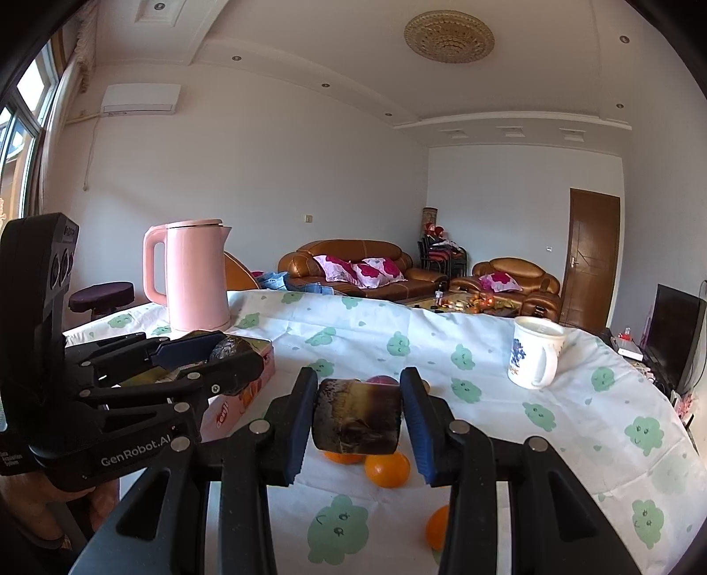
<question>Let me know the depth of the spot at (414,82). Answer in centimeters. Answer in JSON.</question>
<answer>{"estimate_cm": 239.1}</answer>
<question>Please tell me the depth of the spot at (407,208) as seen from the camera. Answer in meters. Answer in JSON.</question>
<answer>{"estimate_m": 4.277}</answer>
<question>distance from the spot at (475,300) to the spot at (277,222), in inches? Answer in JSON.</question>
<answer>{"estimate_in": 84.8}</answer>
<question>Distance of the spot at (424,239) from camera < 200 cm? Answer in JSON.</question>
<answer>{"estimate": false}</answer>
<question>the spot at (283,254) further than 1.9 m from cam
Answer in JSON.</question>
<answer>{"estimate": true}</answer>
